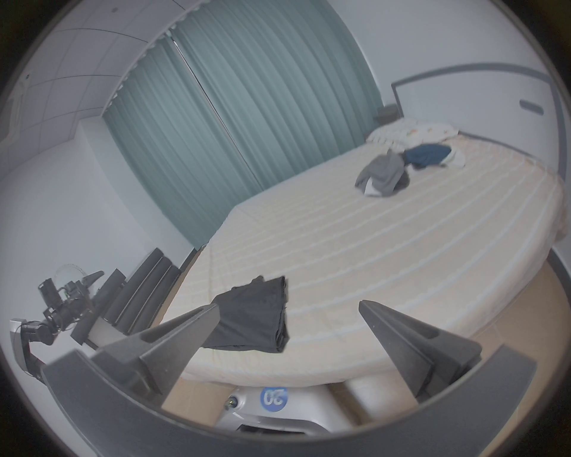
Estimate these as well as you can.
Seen from the camera, of point (x=264, y=267) and point (x=318, y=286) the further one is point (x=264, y=267).
The z-distance from the camera to point (x=310, y=104) is 50.9 inches.
The camera's distance to point (x=320, y=122) comes out to 54.9 inches.
